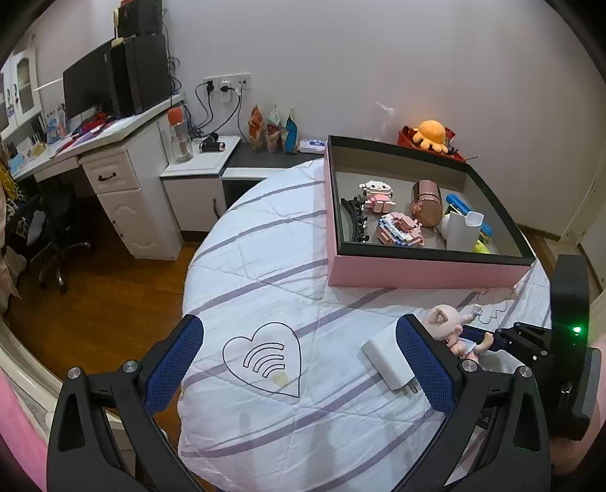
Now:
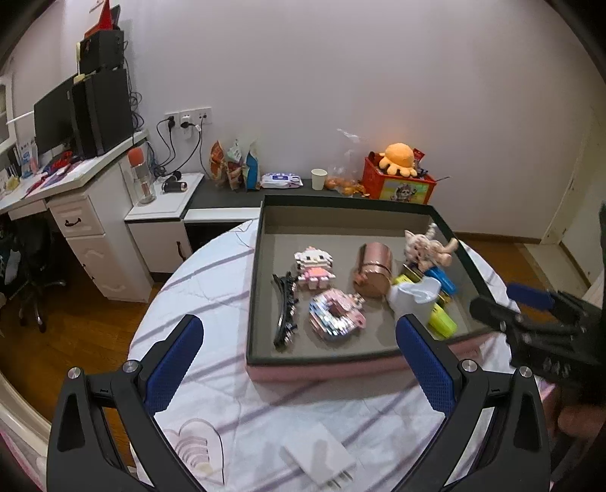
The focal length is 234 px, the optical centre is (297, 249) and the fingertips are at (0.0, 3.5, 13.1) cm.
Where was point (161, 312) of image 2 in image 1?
[232, 226]
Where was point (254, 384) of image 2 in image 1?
[331, 288]
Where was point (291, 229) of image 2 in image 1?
[350, 169]
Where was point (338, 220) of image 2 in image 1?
[391, 165]
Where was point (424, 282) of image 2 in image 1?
[470, 214]
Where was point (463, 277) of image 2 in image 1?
[498, 224]
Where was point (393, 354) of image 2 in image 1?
[458, 256]
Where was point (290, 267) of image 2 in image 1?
[356, 195]
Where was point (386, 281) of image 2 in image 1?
[439, 209]
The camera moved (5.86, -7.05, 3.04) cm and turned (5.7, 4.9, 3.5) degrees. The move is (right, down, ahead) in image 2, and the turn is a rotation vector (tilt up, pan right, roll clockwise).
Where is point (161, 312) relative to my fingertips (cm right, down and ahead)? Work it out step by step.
Match in image 1: (232, 226)
Lens distortion: too large to triangulate
Depth: about 23.8 cm
Right of the camera: about -16.3 cm
Down from the camera: about 7.6 cm
From the fingertips = (right, down, depth) - fingertips = (-16.3, 7.6, 23.8) - (0.0, 3.5, 13.1) = (-16.3, 4.1, 10.7) cm
Between the fingers? no
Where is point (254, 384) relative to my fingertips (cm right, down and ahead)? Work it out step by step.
Match in image 1: (331, 288)
Lens distortion: too large to triangulate
Depth: about 19.2 cm
Right of the camera: about -4.1 cm
Down from the camera: about 12.8 cm
From the fingertips = (right, down, depth) - fingertips = (-4.1, 12.8, 19.2) - (0.0, 3.5, 13.1) = (-4.1, 9.3, 6.1) cm
Between the fingers? no
